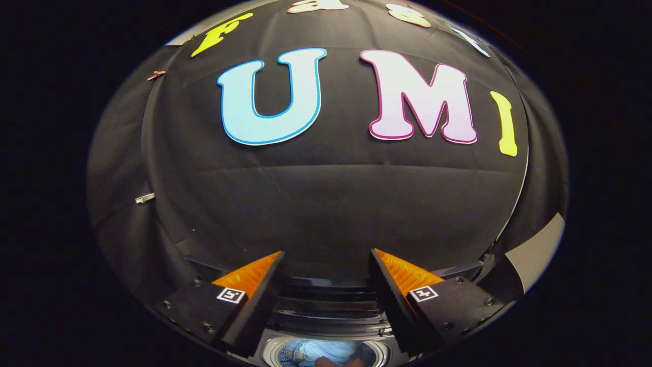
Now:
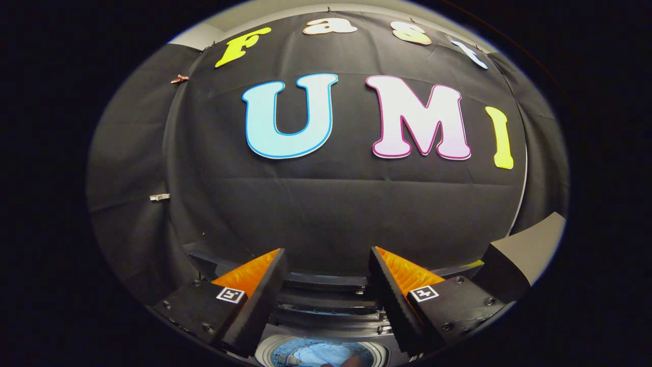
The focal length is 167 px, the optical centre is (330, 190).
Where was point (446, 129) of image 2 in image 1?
[452, 110]
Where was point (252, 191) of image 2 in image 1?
[236, 184]
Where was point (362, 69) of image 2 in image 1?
[355, 43]
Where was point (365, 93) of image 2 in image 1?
[360, 68]
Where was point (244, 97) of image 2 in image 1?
[219, 80]
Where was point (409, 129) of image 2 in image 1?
[411, 107]
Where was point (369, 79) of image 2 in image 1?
[363, 53]
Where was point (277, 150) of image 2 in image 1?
[258, 135]
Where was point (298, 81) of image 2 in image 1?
[280, 58]
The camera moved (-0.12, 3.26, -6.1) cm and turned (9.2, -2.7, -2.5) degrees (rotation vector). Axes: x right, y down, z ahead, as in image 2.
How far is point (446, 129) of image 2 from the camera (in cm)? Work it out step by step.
Match in image 1: (452, 110)
Lens distortion: too large to triangulate
Depth by eye ≈ 41.3 cm
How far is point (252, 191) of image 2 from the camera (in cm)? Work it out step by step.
Match in image 1: (236, 184)
Lens distortion: too large to triangulate
Depth by eye ≈ 51.3 cm
